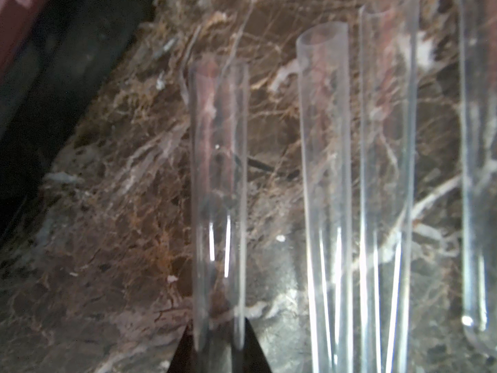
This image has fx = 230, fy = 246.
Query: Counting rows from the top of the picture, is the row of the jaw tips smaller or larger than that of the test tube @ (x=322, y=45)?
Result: larger
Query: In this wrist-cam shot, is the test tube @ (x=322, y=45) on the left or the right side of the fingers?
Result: right
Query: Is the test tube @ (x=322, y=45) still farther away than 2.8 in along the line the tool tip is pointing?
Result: no
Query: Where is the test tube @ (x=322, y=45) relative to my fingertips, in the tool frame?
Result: right 1.5 in, up 3.8 in, forward 1.3 in
